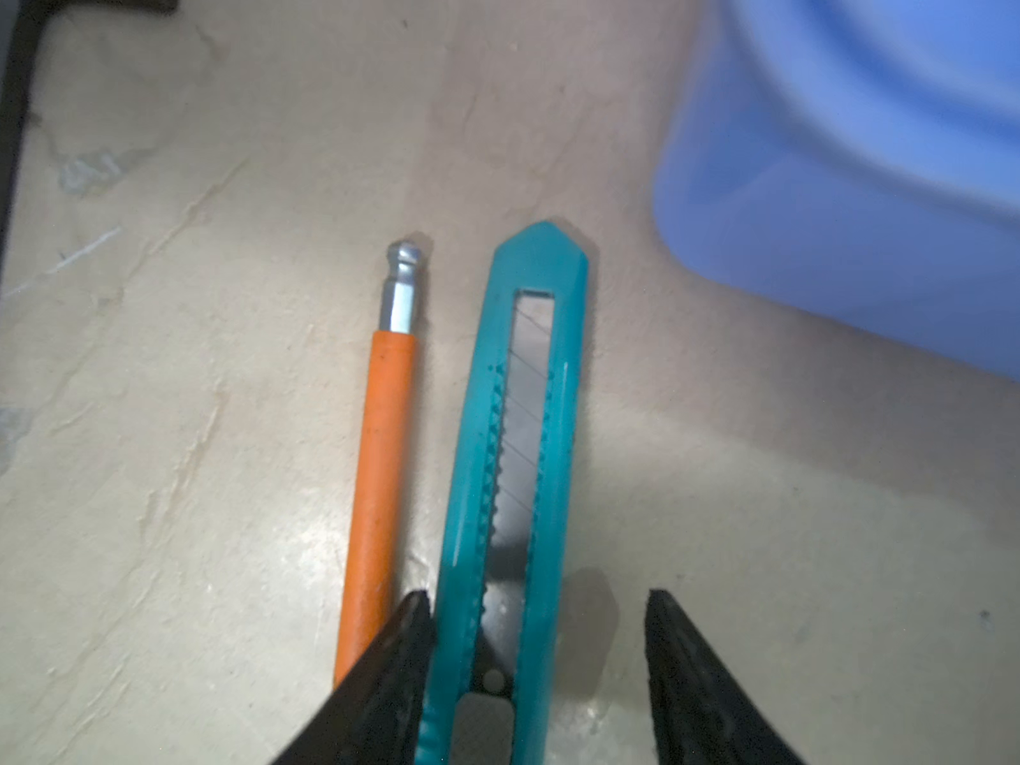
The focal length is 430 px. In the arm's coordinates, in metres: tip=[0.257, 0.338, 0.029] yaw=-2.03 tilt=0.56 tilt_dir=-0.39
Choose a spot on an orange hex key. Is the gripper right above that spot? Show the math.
Orange hex key: pixel (384, 464)
Going straight down, the gripper lands at: (535, 618)
Error right in the picture ≈ -0.036 m
Error up in the picture ≈ 0.032 m
Picture right, in the arm's axes = (cos(yaw), sin(yaw)) = (cos(-2.03), sin(-2.03)) = (-0.443, -0.896)
Picture up, in the arm's axes = (-sin(yaw), cos(yaw)) = (0.896, -0.443)
Move = error right · picture right + error up · picture up = -0.036 · (-0.443, -0.896) + 0.032 · (0.896, -0.443) = (0.045, 0.018) m
Goal = tip + move = (0.257, 0.338) + (0.045, 0.018) = (0.302, 0.356) m
Length of the move = √(0.045² + 0.018²) = 0.048 m
Lined up (within 0.02 m)? 0.048 ≥ 0.02, so no
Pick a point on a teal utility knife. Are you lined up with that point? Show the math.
Teal utility knife: pixel (516, 431)
Going straight down, the gripper lands at: (535, 618)
Error right in the picture ≈ -0.005 m
Error up in the picture ≈ 0.039 m
Picture right, in the arm's axes = (cos(yaw), sin(yaw)) = (cos(-2.03), sin(-2.03)) = (-0.443, -0.896)
Picture up, in the arm's axes = (-sin(yaw), cos(yaw)) = (0.896, -0.443)
Move = error right · picture right + error up · picture up = -0.005 · (-0.443, -0.896) + 0.039 · (0.896, -0.443) = (0.037, -0.013) m
Goal = tip + move = (0.257, 0.338) + (0.037, -0.013) = (0.294, 0.325) m
Length of the move = √(0.037² + (-0.013)²) = 0.039 m
Lined up (within 0.02 m)? 0.039 ≥ 0.02, so no
